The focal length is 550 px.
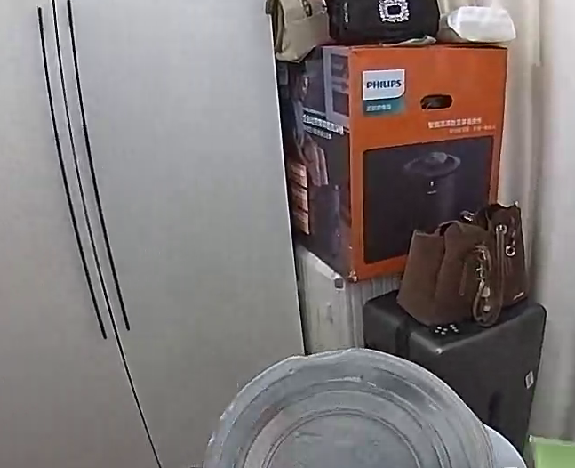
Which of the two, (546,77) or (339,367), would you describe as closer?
(339,367)

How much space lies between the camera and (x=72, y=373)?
50.36 inches

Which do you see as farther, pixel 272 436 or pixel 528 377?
pixel 528 377

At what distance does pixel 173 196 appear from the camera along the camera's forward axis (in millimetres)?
1288

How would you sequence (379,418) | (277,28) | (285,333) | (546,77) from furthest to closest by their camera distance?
(285,333) → (277,28) → (546,77) → (379,418)

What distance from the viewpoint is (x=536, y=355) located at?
47.88 inches

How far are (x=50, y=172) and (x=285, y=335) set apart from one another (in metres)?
0.780

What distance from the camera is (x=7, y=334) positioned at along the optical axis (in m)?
1.184

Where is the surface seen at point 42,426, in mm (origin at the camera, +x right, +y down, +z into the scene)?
(-660, 471, 1274)

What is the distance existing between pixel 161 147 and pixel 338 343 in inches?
26.40

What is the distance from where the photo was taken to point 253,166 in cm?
135.6

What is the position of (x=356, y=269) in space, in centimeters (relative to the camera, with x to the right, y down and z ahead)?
(15.6, 7.9, 123.1)

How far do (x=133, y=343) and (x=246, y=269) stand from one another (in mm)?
349

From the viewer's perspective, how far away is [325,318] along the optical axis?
1.434 meters

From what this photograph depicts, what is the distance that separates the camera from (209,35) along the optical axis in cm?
121.8

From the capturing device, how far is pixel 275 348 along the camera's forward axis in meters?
1.512

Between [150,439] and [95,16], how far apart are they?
3.610 feet

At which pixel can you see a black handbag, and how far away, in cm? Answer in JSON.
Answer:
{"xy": [383, 12], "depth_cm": 105.4}
